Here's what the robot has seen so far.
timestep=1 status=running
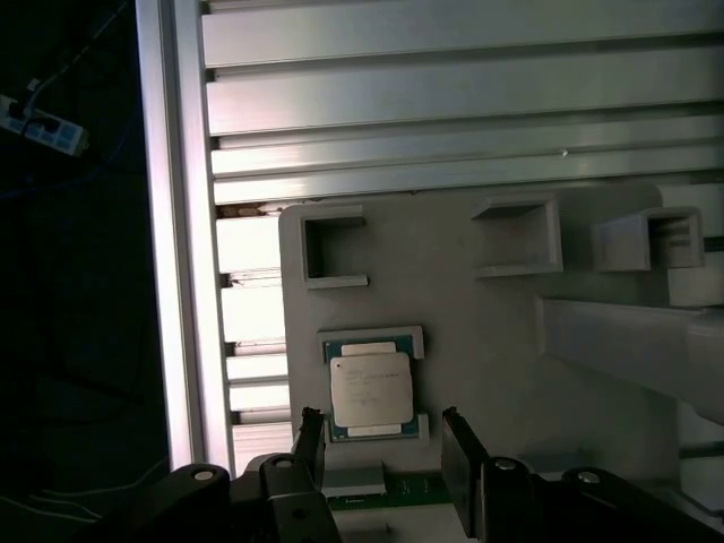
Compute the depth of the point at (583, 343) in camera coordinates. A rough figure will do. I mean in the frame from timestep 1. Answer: Its depth is about 20 centimetres.
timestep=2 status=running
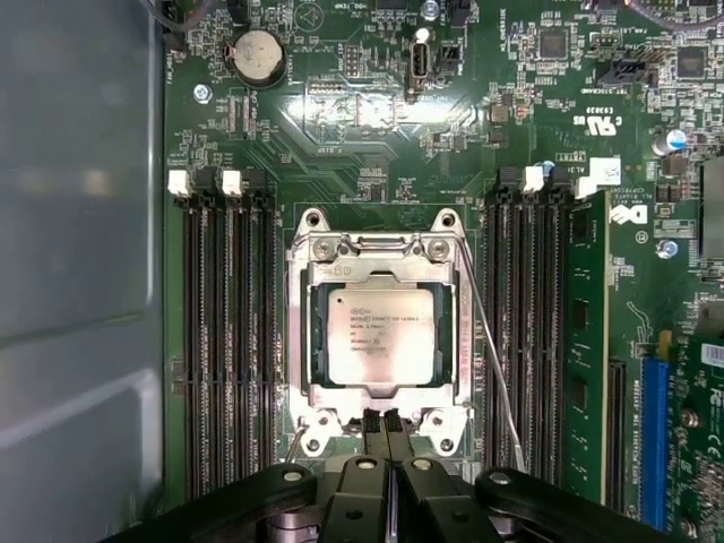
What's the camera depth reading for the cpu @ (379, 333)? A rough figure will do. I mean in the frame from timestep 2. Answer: Close to 18 centimetres.
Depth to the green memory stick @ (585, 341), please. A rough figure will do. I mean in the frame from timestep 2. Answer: Estimated at 17 centimetres.
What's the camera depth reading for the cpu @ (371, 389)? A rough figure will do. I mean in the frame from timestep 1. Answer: I'd say 24 centimetres.
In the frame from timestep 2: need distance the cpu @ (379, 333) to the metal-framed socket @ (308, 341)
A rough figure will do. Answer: It comes to 3 centimetres.
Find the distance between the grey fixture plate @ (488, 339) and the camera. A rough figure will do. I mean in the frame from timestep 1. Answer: The grey fixture plate @ (488, 339) sits about 25 centimetres away.
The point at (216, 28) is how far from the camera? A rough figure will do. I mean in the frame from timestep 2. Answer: 19 centimetres.
